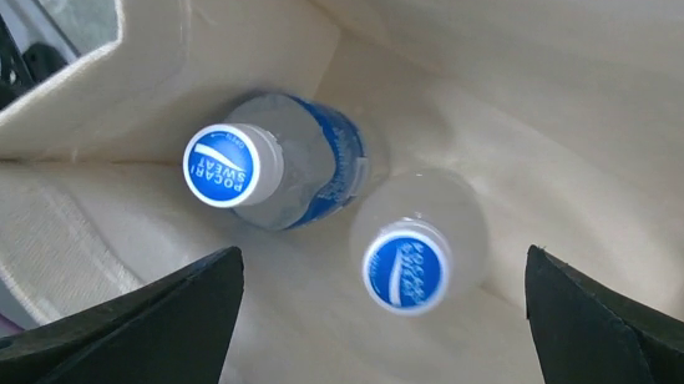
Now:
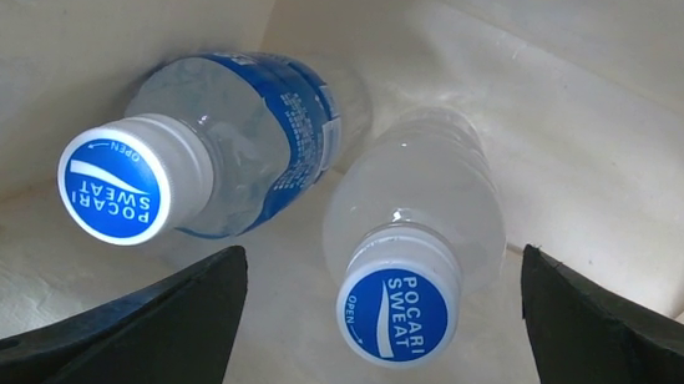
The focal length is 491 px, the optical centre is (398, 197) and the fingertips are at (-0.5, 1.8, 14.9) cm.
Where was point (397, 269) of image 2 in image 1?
[410, 238]
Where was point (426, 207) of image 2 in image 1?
[431, 215]
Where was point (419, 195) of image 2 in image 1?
[426, 207]
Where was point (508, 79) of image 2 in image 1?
[505, 151]
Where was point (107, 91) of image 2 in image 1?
[216, 102]
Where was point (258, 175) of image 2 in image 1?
[309, 181]
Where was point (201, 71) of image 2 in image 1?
[280, 103]
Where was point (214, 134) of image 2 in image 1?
[285, 146]
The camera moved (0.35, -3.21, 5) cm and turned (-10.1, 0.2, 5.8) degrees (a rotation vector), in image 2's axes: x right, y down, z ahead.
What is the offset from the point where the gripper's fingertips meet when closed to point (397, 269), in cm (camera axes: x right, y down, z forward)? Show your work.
Same point in image 1: (410, 238)
Lens distortion: small
With the camera's turn undone = (410, 238) rotated by (10.1, -0.2, -5.8) degrees = (408, 150)
Shift in y = 150 − 269 = -119 px
Pixels from centre = 150 − 197 = -47 px
Depth = (focal length × move down − pixels from centre × move ahead) ÷ shift = (491 × (-3.21) − (-47) × 5) ÷ (-119) = (-1576.11 − (-235)) ÷ (-119) = -1341.11 ÷ (-119) = 11.3 cm
Right of the camera = (x − centre x) × depth ÷ focal length = (397 − 398) × 11.3 ÷ 491 = 0.0 cm
Down from the camera = (y − centre y) × depth ÷ focal length = (269 − 197) × 11.3 ÷ 491 = 1.7 cm
From the fingertips = (right, down, depth) − fingertips = (0.0, 1.7, 11.3) − (-0.5, 1.8, 14.9) = (0.5, -0.1, -3.6) cm
Between the fingers? no
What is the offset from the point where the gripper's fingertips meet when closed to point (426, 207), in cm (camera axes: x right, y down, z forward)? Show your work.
Same point in image 1: (431, 215)
Lens distortion: small
With the camera's turn undone = (431, 215) rotated by (10.1, -0.2, -5.8) degrees = (427, 125)
Shift in y = 125 − 207 = -82 px
Pixels from centre = 125 − 197 = -72 px
Depth = (focal length × move down − pixels from centre × move ahead) ÷ shift = (491 × (-3.21) − (-72) × 5) ÷ (-82) = (-1576.11 − (-360)) ÷ (-82) = -1216.11 ÷ (-82) = 14.8 cm
Right of the camera = (x − centre x) × depth ÷ focal length = (426 − 398) × 14.8 ÷ 491 = 0.8 cm
Down from the camera = (y − centre y) × depth ÷ focal length = (207 − 197) × 14.8 ÷ 491 = 0.3 cm
From the fingertips = (right, down, depth) − fingertips = (0.8, 0.3, 14.8) − (-0.5, 1.8, 14.9) = (1.3, -1.5, -0.1) cm
Between the fingers? maybe
